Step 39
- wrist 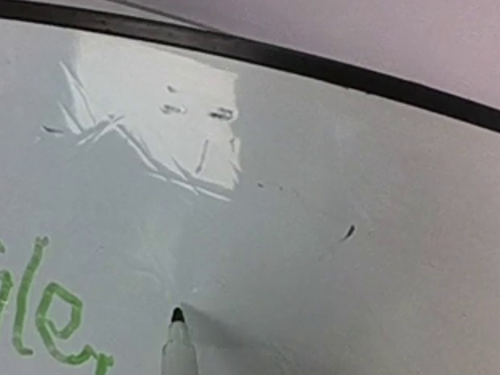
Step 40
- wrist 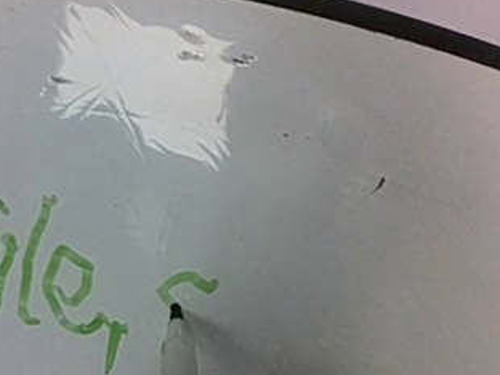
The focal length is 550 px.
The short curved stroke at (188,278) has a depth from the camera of 0.13 metres.
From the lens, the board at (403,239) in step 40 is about 0.13 metres away.
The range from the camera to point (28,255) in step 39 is 0.14 metres.
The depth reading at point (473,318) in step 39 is 0.14 metres.
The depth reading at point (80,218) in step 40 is 0.13 metres.
